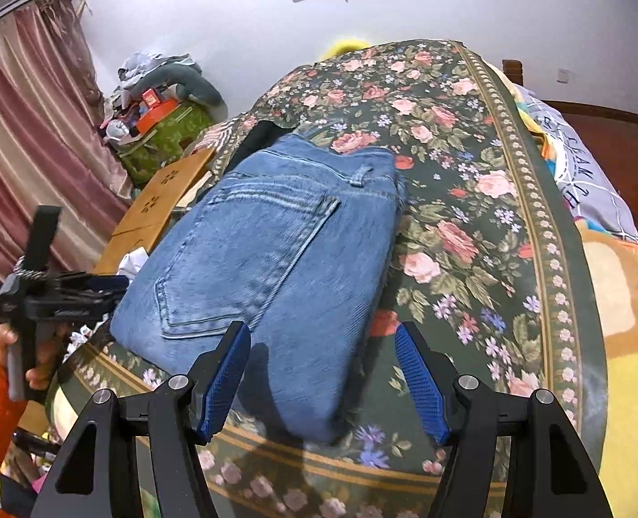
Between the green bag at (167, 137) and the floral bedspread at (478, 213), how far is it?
about 63.7 in
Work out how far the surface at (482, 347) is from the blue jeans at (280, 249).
about 5.9 in
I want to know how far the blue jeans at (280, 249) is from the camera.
about 6.8 in
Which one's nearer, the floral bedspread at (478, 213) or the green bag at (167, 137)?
the floral bedspread
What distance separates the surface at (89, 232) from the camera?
about 49.8 in
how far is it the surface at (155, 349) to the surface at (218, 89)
about 73.0 in
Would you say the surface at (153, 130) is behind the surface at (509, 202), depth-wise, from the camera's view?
yes
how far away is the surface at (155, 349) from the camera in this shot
about 5.8 in
